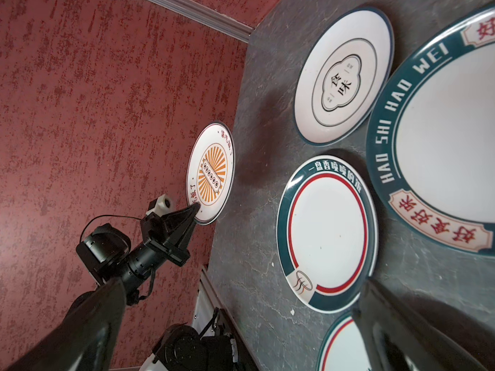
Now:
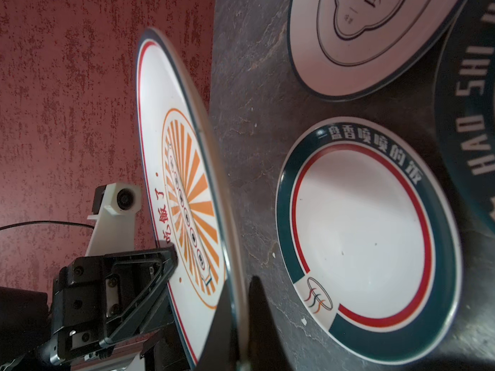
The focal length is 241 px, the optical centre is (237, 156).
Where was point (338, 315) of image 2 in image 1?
[315, 292]
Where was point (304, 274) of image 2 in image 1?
[294, 268]
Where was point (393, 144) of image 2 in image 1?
[348, 170]
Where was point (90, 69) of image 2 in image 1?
[143, 112]
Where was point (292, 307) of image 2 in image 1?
[284, 303]
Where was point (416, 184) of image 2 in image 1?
[359, 192]
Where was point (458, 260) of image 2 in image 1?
[375, 229]
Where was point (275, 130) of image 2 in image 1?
[281, 168]
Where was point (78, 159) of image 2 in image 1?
[119, 180]
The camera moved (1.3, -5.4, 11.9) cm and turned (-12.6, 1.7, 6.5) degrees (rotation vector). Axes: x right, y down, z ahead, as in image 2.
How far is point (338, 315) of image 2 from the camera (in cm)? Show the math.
In image 1: (315, 292)
Lens distortion: small, but non-square pixels can throw off triangulation
Depth by eye ≈ 21.6 cm
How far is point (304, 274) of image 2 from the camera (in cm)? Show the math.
In image 1: (294, 268)
Lens distortion: small, but non-square pixels can throw off triangulation
Depth by eye ≈ 25.8 cm
